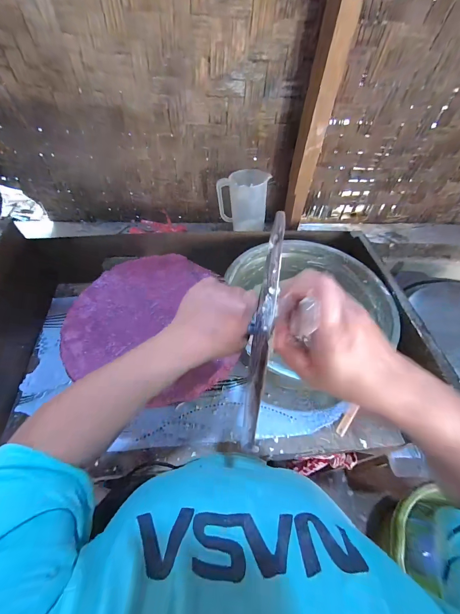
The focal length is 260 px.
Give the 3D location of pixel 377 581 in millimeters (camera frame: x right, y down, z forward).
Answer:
(116, 216, 207)

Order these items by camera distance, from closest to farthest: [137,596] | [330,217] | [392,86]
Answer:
[137,596], [392,86], [330,217]

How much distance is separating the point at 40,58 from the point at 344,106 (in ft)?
2.285

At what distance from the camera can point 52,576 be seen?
18.6 centimetres

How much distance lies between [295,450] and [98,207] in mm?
919

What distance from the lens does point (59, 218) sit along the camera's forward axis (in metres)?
0.885

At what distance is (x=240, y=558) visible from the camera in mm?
226

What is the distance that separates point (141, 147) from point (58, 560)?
81.3 centimetres

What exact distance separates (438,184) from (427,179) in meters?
0.050

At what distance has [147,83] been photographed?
595 mm

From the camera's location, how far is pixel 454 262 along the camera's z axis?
990mm

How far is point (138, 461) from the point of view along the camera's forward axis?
55.8 centimetres

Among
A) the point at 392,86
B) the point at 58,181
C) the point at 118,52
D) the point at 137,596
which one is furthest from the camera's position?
the point at 58,181

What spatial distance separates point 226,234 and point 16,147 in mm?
613

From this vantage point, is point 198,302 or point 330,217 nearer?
point 198,302

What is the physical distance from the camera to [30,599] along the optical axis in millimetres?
168

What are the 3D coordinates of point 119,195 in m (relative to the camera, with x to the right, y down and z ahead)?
(-0.355, -0.356, 0.844)

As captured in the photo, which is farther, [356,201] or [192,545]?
[356,201]

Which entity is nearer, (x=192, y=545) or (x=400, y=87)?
(x=192, y=545)

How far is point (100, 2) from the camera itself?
0.492 m

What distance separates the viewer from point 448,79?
2.101 ft

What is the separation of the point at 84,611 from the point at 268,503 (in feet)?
0.594

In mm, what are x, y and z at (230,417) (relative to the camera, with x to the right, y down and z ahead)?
(2, 263, 628)
